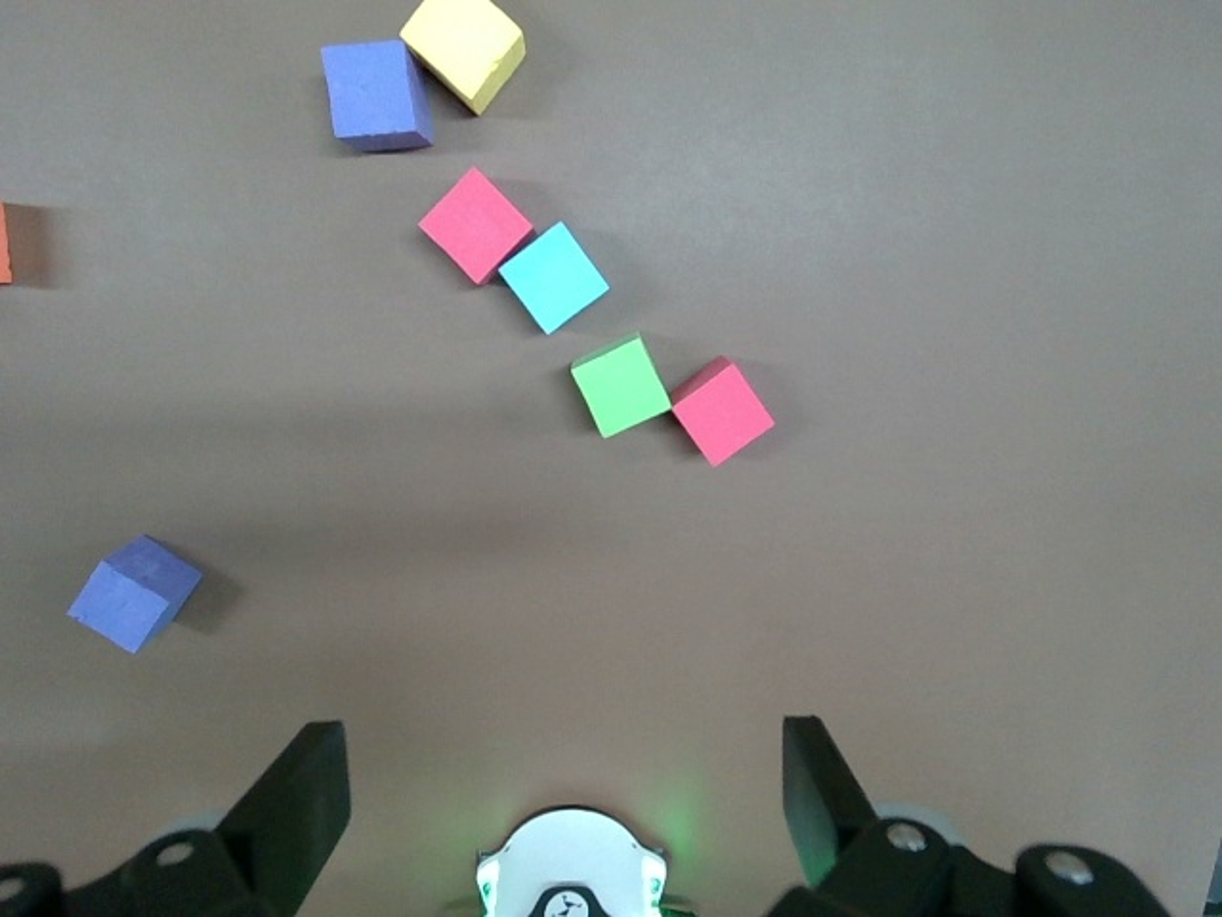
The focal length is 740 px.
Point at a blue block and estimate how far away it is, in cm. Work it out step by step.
Position in the image: (375, 86)
Edges: (331, 103), (423, 88)
Size in pixels = sqrt((423 - 331)^2 + (103 - 88)^2) = 93 px
True size: about 6.5 cm
Depth = focal length * true size / size in pixels = 740 * 6.5 / 93 = 51.7 cm
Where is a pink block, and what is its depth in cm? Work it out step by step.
Position in the image: (722, 415)
Edges: (687, 433), (749, 388)
Size in pixels = sqrt((749 - 687)^2 + (433 - 388)^2) = 77 px
True size: about 5.9 cm
Depth = focal length * true size / size in pixels = 740 * 5.9 / 77 = 56.7 cm
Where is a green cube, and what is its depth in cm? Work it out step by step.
Position in the image: (617, 381)
Edges: (603, 349), (637, 423)
Size in pixels = sqrt((637 - 603)^2 + (423 - 349)^2) = 81 px
True size: about 6.3 cm
Depth = focal length * true size / size in pixels = 740 * 6.3 / 81 = 57.6 cm
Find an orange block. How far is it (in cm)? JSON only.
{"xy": [6, 268], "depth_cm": 57.9}
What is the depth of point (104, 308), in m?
0.600
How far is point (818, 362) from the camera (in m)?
0.628
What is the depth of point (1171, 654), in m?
0.704
